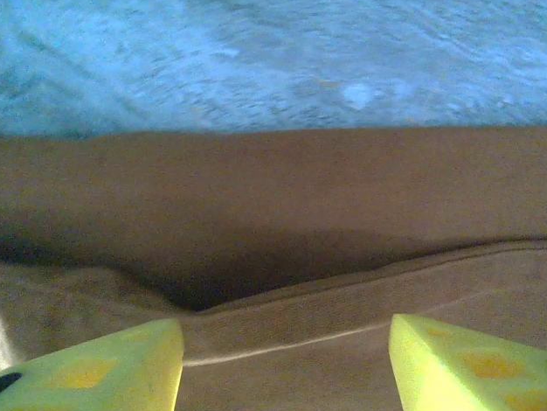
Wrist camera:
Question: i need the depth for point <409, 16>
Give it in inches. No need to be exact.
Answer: 5 inches

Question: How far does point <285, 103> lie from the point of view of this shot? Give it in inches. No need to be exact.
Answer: 5 inches

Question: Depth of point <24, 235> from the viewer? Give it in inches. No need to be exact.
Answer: 6 inches

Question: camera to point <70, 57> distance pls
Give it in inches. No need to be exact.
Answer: 6 inches

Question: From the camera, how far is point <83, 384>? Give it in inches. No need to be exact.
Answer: 3 inches

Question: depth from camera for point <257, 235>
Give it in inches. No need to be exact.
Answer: 6 inches

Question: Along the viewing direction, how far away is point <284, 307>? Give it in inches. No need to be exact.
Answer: 5 inches

